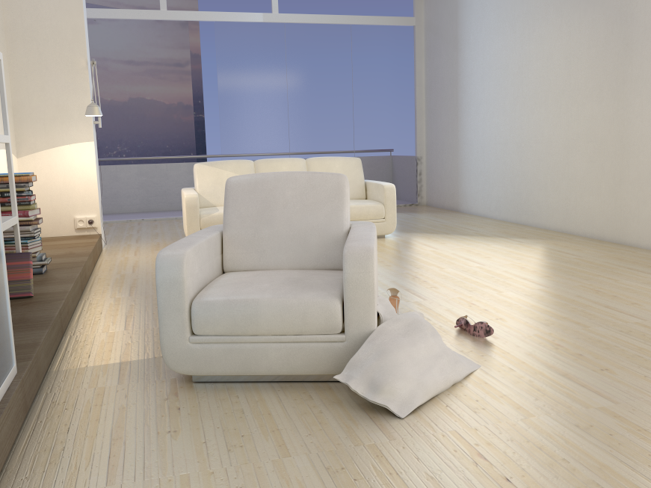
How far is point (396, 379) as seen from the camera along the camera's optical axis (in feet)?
8.16

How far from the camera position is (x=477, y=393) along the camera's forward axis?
261 centimetres

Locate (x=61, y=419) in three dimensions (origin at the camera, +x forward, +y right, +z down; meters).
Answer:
(2.51, -0.99, 0.66)

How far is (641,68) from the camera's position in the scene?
564 centimetres

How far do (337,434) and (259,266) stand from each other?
3.89 ft

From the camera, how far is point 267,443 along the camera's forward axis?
7.36 ft

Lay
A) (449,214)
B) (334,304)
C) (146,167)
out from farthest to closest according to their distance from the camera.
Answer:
1. (146,167)
2. (449,214)
3. (334,304)

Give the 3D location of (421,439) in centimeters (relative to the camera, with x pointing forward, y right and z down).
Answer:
(223, 32, 66)

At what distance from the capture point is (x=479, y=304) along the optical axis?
4.01 metres

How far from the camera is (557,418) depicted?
92.2 inches

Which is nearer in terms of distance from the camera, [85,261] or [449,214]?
[85,261]

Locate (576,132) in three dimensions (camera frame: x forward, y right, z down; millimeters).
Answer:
(6581, 2524, -1119)

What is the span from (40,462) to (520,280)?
3.40 m

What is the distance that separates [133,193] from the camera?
34.0 feet

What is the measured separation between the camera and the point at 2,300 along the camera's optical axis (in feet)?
7.91

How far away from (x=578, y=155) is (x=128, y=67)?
10.9 meters

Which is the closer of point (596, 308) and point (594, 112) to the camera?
point (596, 308)

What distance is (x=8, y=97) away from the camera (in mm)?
6269

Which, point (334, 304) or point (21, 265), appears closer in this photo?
point (334, 304)

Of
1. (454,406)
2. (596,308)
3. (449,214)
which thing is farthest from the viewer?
(449,214)

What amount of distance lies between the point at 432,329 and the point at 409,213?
21.4ft

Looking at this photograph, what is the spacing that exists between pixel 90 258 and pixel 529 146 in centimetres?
481

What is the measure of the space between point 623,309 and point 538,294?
0.55 meters
